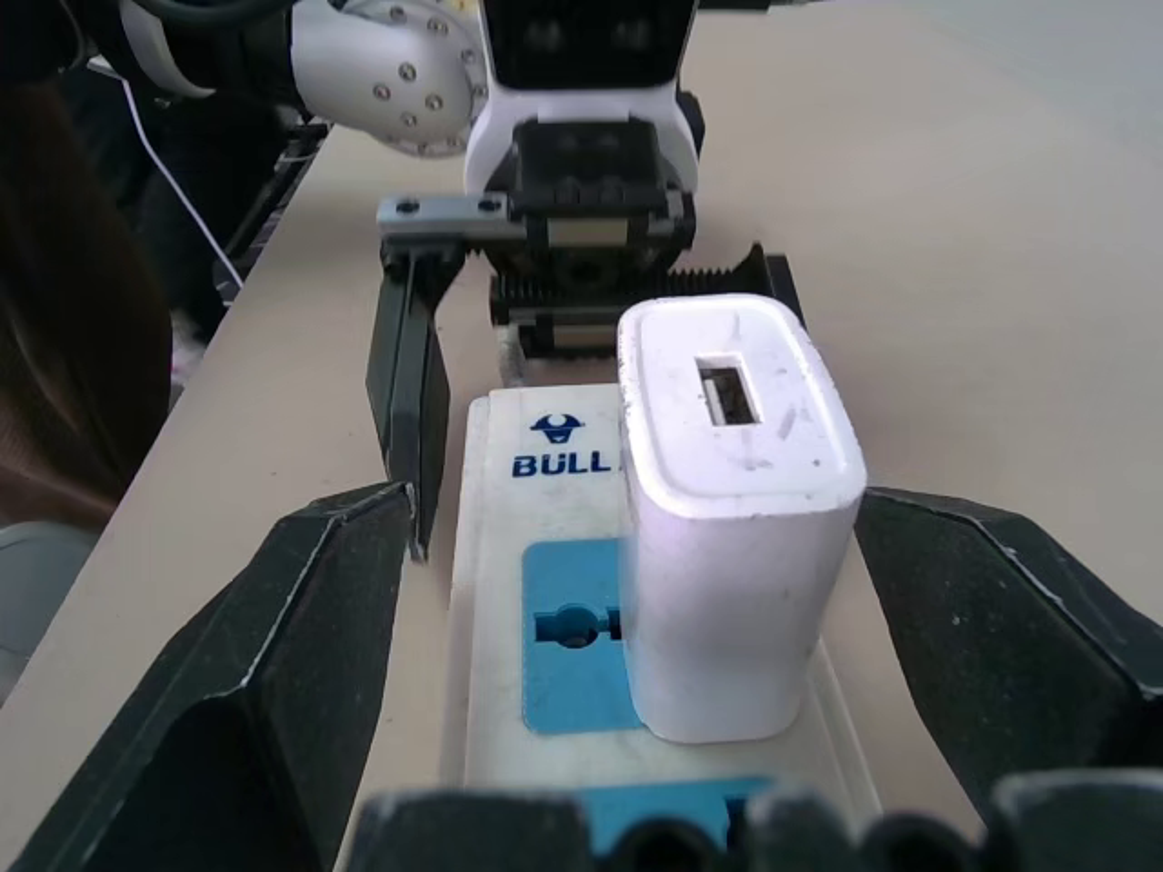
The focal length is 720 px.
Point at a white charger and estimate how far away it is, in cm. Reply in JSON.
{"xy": [740, 449], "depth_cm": 8.2}
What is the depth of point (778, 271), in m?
0.168
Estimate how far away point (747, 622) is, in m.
0.085
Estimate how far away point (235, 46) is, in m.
0.262
